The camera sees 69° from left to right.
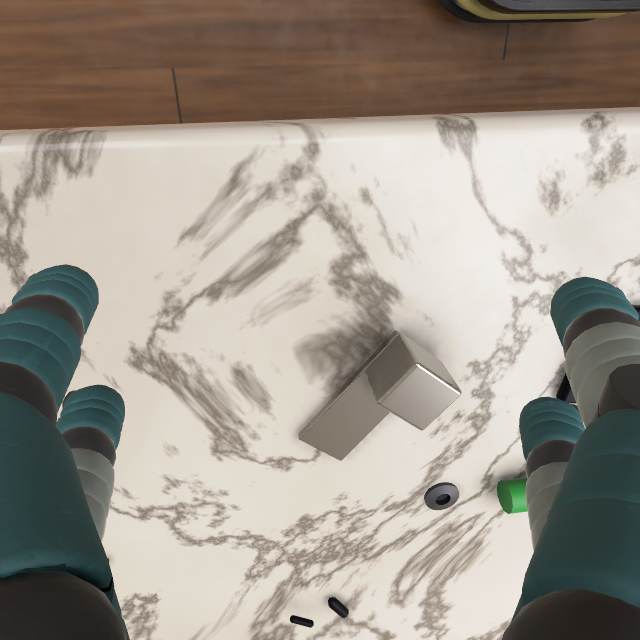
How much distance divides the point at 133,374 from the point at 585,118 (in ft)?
1.237

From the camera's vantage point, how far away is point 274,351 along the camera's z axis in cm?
36.7

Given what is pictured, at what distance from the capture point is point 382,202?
32.2 cm

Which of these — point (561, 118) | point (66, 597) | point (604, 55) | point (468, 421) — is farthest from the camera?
point (604, 55)

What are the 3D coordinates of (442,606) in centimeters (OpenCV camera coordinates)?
(15.1, 35.3, 56.9)

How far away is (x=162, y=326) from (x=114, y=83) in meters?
0.799

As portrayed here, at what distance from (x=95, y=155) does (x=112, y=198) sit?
27 mm

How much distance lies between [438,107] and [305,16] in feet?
1.100

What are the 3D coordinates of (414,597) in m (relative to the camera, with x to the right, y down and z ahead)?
(0.113, 0.332, 0.552)

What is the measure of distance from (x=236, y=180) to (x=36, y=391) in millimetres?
251

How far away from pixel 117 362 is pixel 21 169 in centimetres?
14.6

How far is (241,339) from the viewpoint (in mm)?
358

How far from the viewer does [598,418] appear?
0.230 ft

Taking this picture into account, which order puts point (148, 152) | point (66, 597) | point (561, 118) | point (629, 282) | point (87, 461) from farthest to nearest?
point (629, 282) > point (561, 118) > point (148, 152) > point (87, 461) > point (66, 597)

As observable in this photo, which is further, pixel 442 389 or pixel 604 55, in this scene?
pixel 604 55

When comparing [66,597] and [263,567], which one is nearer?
[66,597]

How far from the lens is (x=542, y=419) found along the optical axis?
12.5 centimetres

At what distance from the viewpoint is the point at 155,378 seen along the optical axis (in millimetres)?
364

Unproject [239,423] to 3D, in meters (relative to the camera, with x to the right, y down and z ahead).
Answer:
(-0.069, 0.089, 0.396)

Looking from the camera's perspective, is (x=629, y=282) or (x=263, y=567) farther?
(x=263, y=567)

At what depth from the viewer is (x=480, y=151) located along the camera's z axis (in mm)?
314

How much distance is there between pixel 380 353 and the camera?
37.1 cm

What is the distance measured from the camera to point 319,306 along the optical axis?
1.158ft
